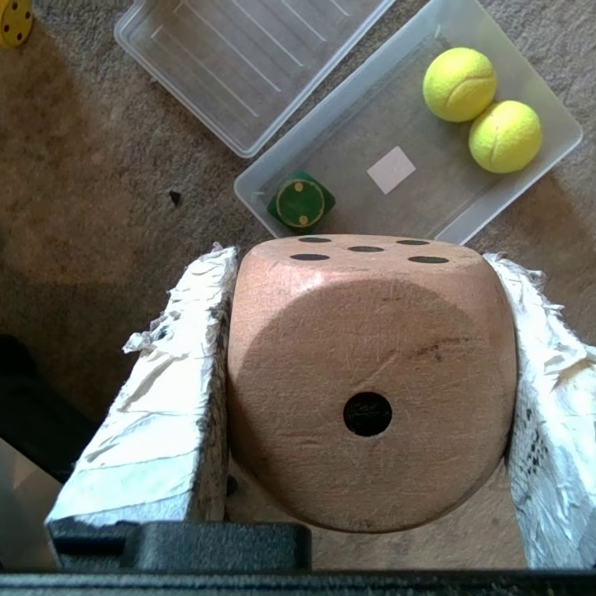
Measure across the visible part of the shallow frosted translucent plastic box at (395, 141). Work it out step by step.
Real size ≈ 20.4 cm
Endpoints: (342, 82), (477, 231)
Apparent size = √((477 - 342)² + (231 - 82)²) = 201 px
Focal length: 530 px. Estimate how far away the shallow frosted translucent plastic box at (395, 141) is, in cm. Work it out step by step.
Depth = focal length × real size / apparent size = 530 × 20.4 / 201 = 53.8 cm
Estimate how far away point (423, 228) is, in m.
0.56
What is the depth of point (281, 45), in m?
0.54
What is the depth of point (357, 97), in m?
0.54
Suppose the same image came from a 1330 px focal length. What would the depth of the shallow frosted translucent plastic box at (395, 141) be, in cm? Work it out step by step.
Depth = focal length × real size / apparent size = 1330 × 20.4 / 201 = 135.0 cm
